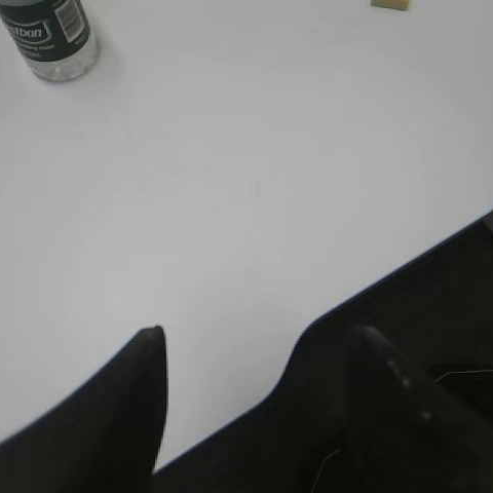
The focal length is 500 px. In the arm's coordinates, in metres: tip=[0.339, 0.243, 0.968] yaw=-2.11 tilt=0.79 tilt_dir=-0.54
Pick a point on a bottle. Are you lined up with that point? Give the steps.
Bottle: at (53, 36)
Where the gripper would land if lowered straight down: (245, 448)
Offset right in the picture ≈ -0.143 m
Offset up in the picture ≈ 0.258 m
Picture right, in the arm's axes = (cos(yaw), sin(yaw)) = (cos(-2.11), sin(-2.11)) = (-0.513, -0.858)
Picture up, in the arm's axes = (-sin(yaw), cos(yaw)) = (0.858, -0.513)
Move = offset right × picture right + offset up × picture up = -0.143 × (-0.513, -0.858) + 0.258 × (0.858, -0.513) = (0.295, -0.010) m
Target = tip + move = (0.339, 0.243) + (0.295, -0.010) = (0.634, 0.233) m
Distance to move = √(0.295² + (-0.010)²) = 0.295 m
Lined up (within 0.02 m)? 0.295 ≥ 0.02, so no
